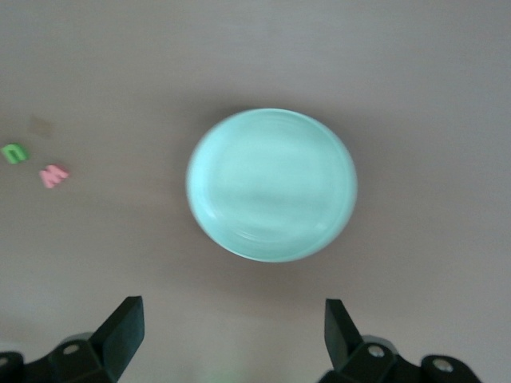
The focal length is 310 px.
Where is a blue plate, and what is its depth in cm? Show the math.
Location: (272, 177)
Edge pixels: (187, 185), (356, 185)
Apparent span = 356 - 187 = 169 px
True span ~ 20.2 cm
Distance from the camera = focal length * true span / apparent span = 310 * 20.2 / 169 = 37.1 cm
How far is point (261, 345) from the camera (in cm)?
49.7
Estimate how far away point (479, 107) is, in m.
0.342
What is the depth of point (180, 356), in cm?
52.2
